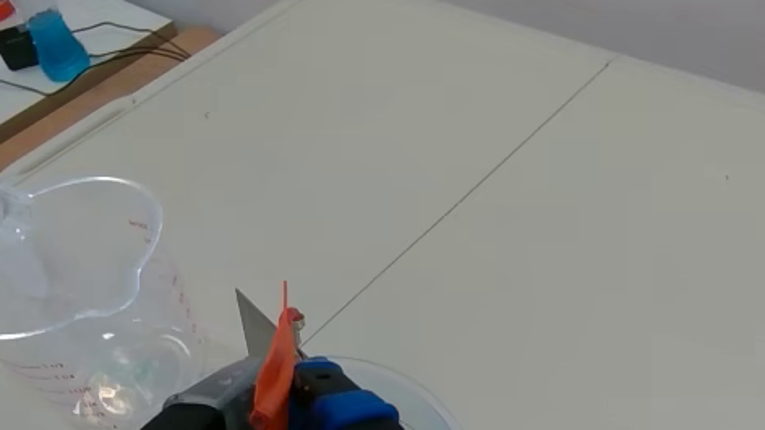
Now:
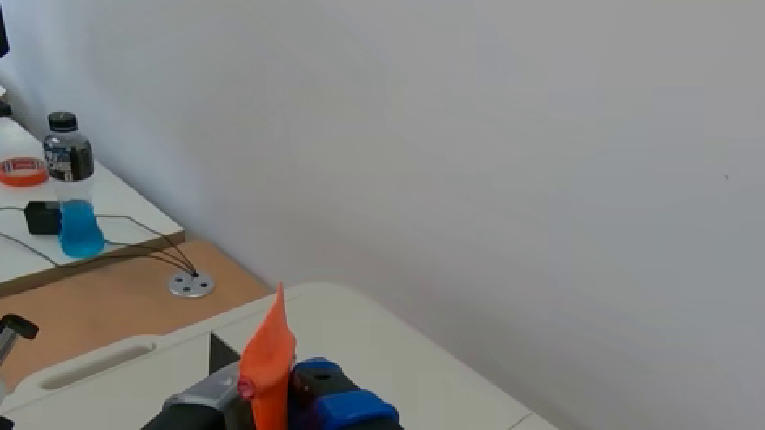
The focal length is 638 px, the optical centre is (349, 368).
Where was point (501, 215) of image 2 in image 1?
out of view
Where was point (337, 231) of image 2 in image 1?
out of view
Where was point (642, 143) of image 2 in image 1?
out of view
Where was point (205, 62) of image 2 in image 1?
out of view
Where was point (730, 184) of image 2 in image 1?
out of view
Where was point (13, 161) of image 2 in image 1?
out of view
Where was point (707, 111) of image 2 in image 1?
out of view
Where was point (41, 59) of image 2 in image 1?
out of view
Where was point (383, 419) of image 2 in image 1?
on the gripper
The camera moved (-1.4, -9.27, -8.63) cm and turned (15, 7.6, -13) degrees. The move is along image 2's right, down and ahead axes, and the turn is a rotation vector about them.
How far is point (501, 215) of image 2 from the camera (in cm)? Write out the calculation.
Same point in image 1: out of view, so can't triangulate
Depth ≈ 68.1 cm
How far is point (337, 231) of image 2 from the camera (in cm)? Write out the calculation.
Same point in image 1: out of view, so can't triangulate
Depth ≈ 88.0 cm
